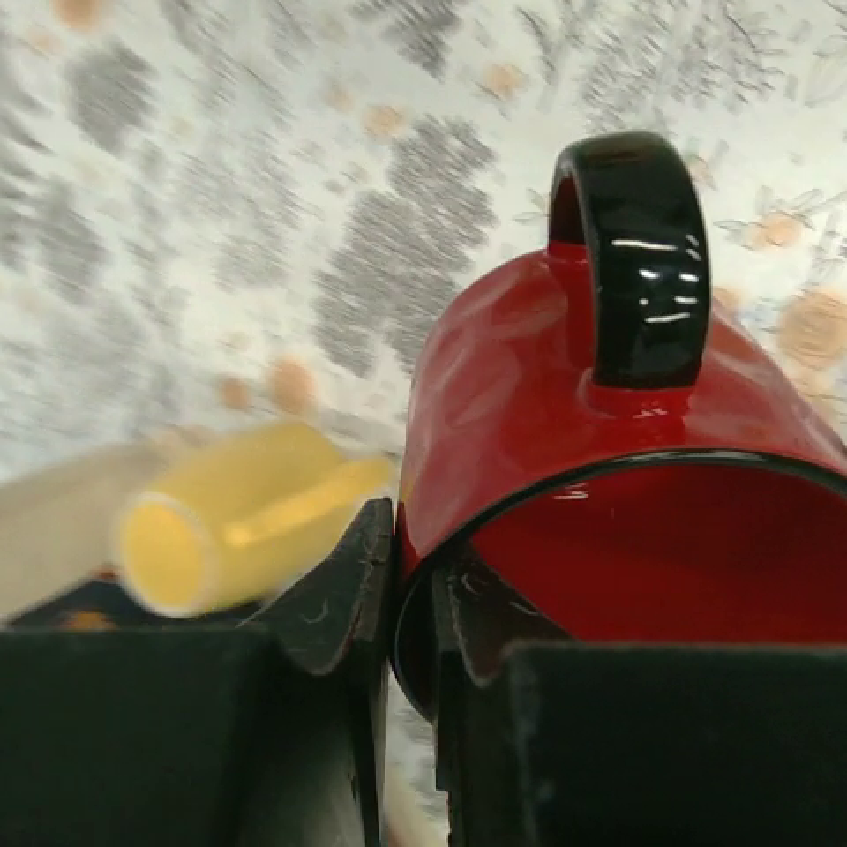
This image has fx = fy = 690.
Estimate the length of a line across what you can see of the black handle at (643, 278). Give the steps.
Real size ≈ 3.6 cm
Opposite edges: (615, 135), (666, 389)
Size in the image = √((666 - 615)² + (389 - 135)²) = 259 px
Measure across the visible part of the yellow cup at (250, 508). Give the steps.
Real size ≈ 12.2 cm
Opposite edges: (136, 599), (334, 443)
Size in the image = √((334 - 136)² + (599 - 443)²) = 252 px
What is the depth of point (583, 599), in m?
0.158
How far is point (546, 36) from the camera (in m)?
0.289
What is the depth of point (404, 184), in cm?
32.6
